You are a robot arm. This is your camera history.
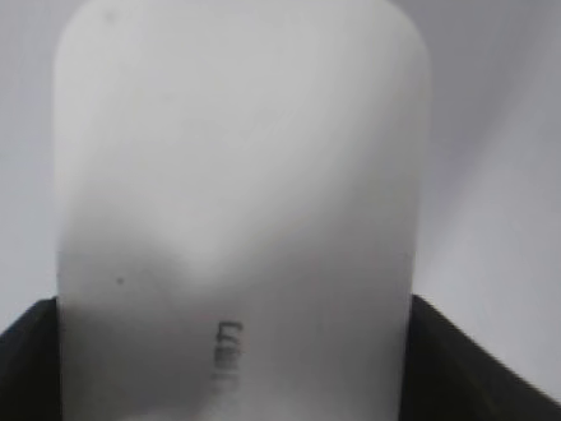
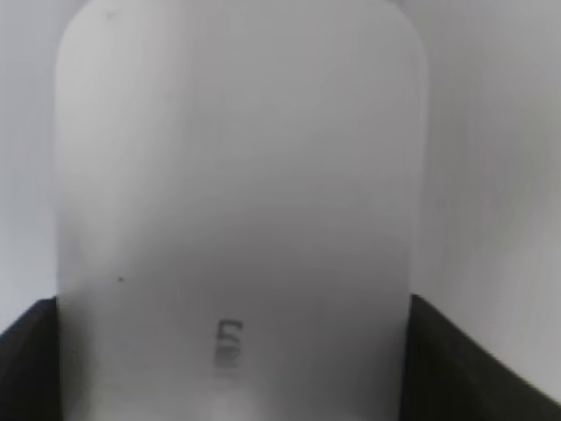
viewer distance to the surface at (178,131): 10.0 cm
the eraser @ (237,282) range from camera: 10.3 cm
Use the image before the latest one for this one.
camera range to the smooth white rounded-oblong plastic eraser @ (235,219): 10.1 cm
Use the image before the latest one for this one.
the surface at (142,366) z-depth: 10.4 cm
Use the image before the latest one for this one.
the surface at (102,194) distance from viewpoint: 10.0 cm
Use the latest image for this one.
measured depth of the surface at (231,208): 10.2 cm
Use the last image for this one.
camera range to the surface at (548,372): 18.4 cm
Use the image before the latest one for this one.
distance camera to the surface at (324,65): 9.9 cm
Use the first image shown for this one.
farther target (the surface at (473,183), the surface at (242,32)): The surface at (473,183)
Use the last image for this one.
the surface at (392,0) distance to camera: 16.8 cm
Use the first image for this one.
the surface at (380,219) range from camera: 10.3 cm
